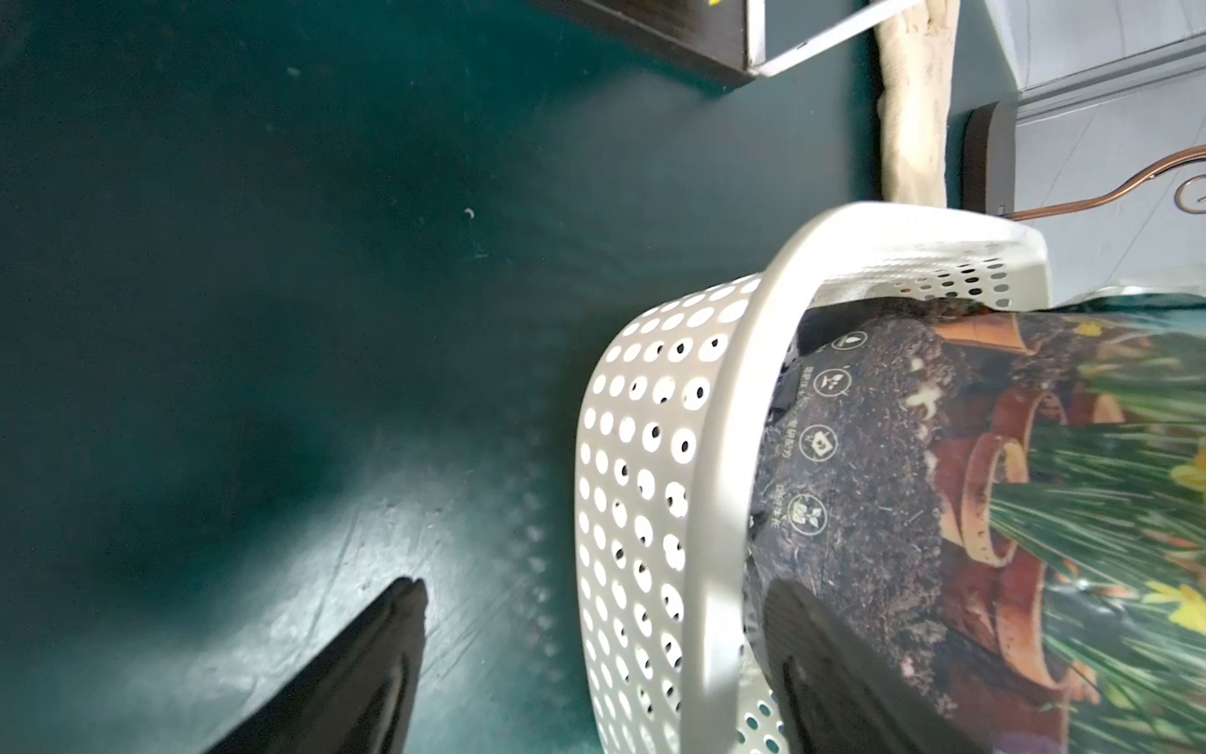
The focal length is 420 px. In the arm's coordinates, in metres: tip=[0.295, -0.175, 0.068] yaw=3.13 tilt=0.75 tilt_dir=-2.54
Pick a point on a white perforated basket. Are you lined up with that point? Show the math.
White perforated basket: at (676, 401)
Where the gripper would land if it went straight down: (597, 605)
Gap right in the picture ≈ 0.028 m
Gap up in the picture ≈ 0.040 m
Picture right, in the arm's axes = (cos(yaw), sin(yaw)) = (cos(3.13), sin(3.13)) = (-1.000, 0.012)
Picture up, in the arm's axes = (-sin(yaw), cos(yaw)) = (-0.012, -1.000)
Move = gap right × picture right + gap up × picture up = 0.028 × (-1.000, 0.012) + 0.040 × (-0.012, -1.000) = (-0.028, -0.040) m
Goal = tip + move = (0.295, -0.175) + (-0.028, -0.040) = (0.267, -0.215) m
Length of the move = √((-0.028)² + (-0.040)²) = 0.049 m
Lined up (within 0.02 m)? 0.049 ≥ 0.02, so no
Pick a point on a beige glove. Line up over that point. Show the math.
Beige glove: at (914, 38)
Where the gripper would land if it went straight down: (597, 605)
Gap right in the picture ≈ 0.289 m
Gap up in the picture ≈ 0.239 m
Picture right, in the arm's axes = (cos(yaw), sin(yaw)) = (cos(3.13), sin(3.13)) = (-1.000, 0.012)
Picture up, in the arm's axes = (-sin(yaw), cos(yaw)) = (-0.012, -1.000)
Move = gap right × picture right + gap up × picture up = 0.289 × (-1.000, 0.012) + 0.239 × (-0.012, -1.000) = (-0.292, -0.236) m
Goal = tip + move = (0.295, -0.175) + (-0.292, -0.236) = (0.003, -0.411) m
Length of the move = √((-0.292)² + (-0.236)²) = 0.375 m
Lined up before the move (within 0.02 m)? 0.375 ≥ 0.02, so no
